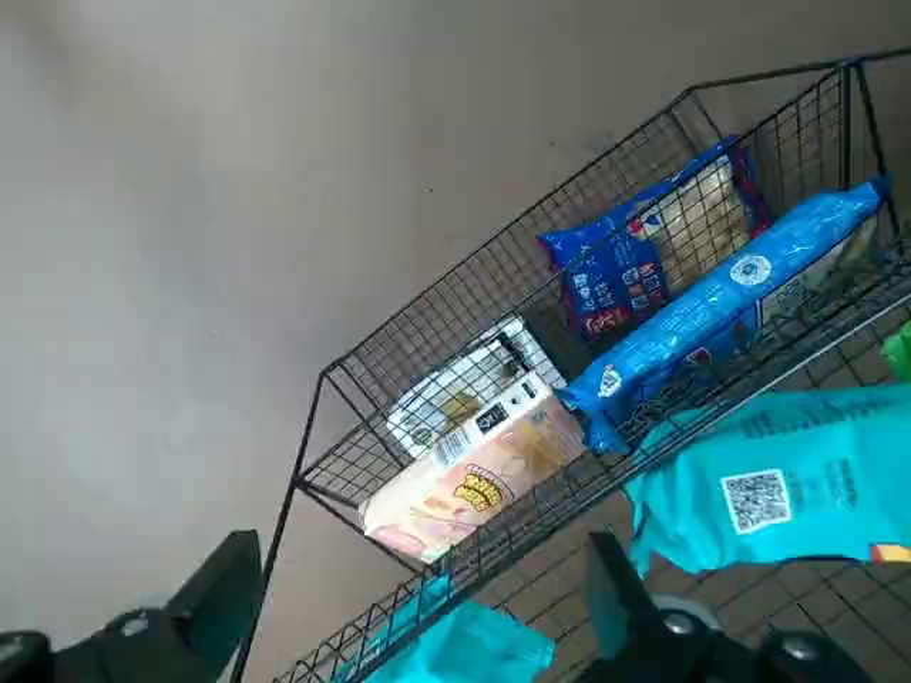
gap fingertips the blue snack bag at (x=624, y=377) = 218 mm
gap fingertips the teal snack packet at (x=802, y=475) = 102 mm
